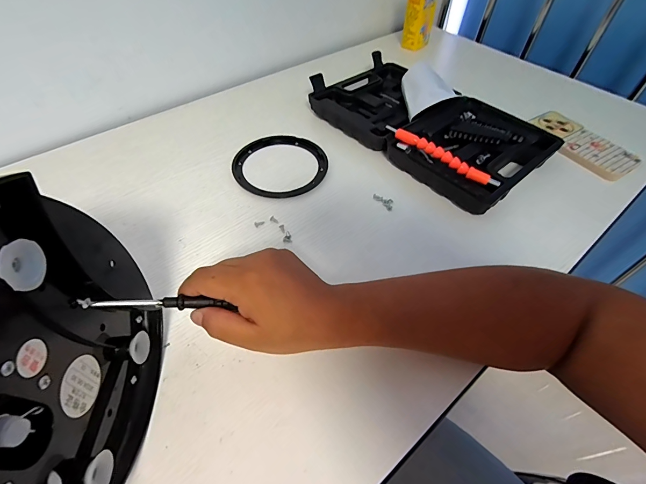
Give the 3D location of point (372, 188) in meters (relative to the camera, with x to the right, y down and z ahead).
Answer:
(0.068, -0.073, 0.467)

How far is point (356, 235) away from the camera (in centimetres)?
41.4

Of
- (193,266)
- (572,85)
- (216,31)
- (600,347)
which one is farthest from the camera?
(216,31)

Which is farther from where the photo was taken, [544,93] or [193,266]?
[544,93]

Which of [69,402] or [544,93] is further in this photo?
[544,93]

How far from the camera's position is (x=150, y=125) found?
53.3 centimetres

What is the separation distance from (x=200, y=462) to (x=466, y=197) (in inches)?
15.30

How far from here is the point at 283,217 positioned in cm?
42.7

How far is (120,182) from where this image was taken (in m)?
0.46

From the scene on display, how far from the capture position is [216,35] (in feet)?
4.55

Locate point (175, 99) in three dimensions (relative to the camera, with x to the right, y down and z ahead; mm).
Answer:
(-579, -560, 1340)

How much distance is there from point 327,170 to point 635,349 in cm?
37.1

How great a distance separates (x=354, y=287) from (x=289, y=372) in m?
0.10

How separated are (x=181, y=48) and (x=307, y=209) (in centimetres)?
125.3

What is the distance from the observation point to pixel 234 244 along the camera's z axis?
15.73 inches

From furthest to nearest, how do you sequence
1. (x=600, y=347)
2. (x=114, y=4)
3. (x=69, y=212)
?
(x=114, y=4), (x=600, y=347), (x=69, y=212)

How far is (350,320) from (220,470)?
0.509ft

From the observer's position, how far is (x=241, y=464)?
265 mm

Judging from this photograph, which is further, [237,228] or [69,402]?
[237,228]

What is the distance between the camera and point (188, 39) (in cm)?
135.0

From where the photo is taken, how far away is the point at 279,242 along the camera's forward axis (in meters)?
0.40

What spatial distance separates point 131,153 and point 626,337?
0.58 meters

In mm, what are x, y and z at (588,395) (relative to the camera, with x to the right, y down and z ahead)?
(206, 119, 266)
